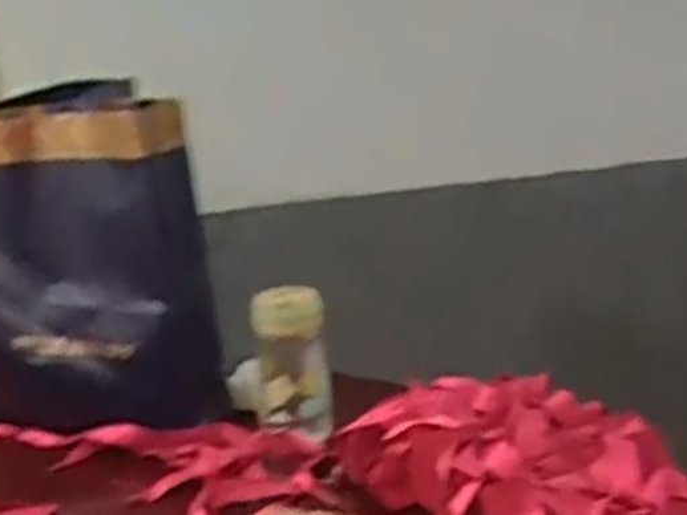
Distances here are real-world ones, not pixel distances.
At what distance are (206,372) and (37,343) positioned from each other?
17.7cm

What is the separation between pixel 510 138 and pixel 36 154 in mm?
577

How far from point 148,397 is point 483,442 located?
0.404m

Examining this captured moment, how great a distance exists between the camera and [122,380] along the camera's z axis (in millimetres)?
961

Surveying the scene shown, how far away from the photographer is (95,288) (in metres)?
0.936

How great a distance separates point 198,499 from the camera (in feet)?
2.667

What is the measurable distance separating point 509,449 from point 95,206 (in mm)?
473

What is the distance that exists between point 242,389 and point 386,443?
29.9cm

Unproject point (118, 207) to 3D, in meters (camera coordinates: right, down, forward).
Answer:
(-0.208, -0.046, 0.878)

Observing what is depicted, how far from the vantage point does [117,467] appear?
3.074ft

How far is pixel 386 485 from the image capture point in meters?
0.760

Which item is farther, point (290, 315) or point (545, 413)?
point (290, 315)

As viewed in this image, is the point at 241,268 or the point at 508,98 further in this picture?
the point at 241,268

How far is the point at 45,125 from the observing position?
920mm

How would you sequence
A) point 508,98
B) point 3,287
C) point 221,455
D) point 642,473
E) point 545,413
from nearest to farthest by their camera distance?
point 508,98 < point 642,473 < point 545,413 < point 221,455 < point 3,287

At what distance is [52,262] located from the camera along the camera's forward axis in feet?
3.098

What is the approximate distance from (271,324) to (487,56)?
0.510 meters

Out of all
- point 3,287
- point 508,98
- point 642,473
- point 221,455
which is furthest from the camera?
point 3,287

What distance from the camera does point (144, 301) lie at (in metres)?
0.922

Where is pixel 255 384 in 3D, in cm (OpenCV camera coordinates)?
(-9.3, 13.5, 100.6)

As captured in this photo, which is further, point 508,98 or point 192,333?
point 192,333

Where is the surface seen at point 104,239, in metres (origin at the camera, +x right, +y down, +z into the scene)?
(-0.227, -0.017, 0.903)

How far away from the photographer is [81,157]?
916 millimetres
